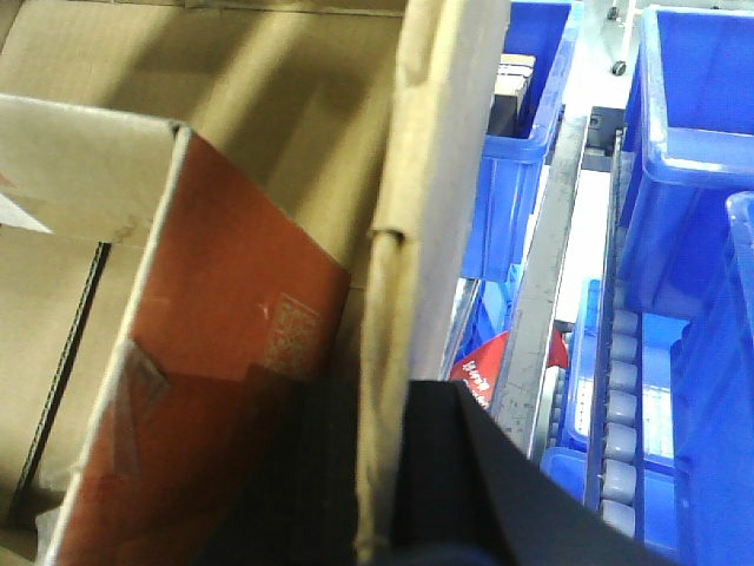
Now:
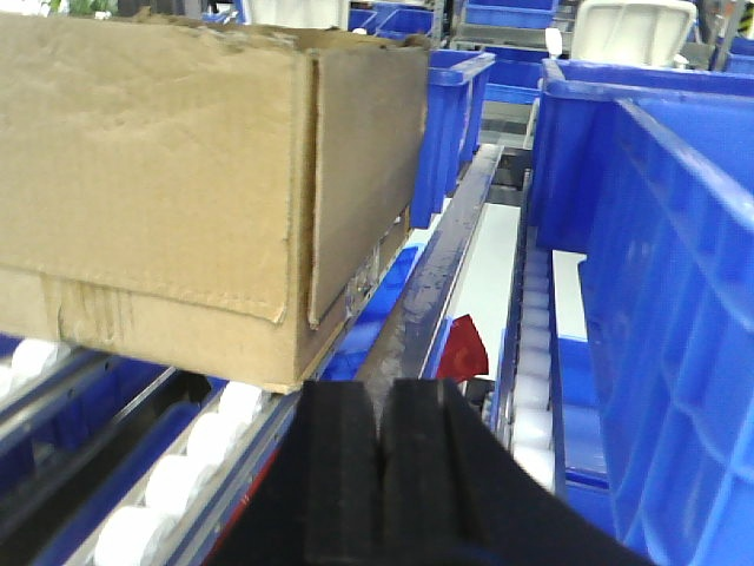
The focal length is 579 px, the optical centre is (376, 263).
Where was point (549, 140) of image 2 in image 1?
[643, 216]
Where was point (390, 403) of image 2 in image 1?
on the gripper
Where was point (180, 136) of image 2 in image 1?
hidden
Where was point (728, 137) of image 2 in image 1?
out of view
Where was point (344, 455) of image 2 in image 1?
on the gripper
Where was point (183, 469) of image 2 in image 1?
out of view
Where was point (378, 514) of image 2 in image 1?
on the gripper
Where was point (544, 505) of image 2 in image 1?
on the gripper
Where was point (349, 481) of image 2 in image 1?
on the gripper
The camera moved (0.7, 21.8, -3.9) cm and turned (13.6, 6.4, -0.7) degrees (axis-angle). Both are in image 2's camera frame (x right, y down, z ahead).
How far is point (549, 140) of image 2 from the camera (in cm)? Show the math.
In image 1: (643, 216)
Lens distortion: small
Corrected for the turn = (643, 216) rotated by (-13.6, -6.4, 0.7) degrees = (570, 356)
Shift in y = 356 - 140 = 216 px
Pixels from centre = 356 - 263 = 93 px
Depth = (focal length * move down - pixels from centre * move ahead) / shift = (579 * 21.8 - 93 * (-3.9)) / 216 = (12622.2 - (-362.7)) / 216 = 12984.9 / 216 = 60.1 cm
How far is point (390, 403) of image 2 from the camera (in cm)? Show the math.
In image 1: it moves with the camera, so can't triangulate
Depth by eye: about 10.7 cm
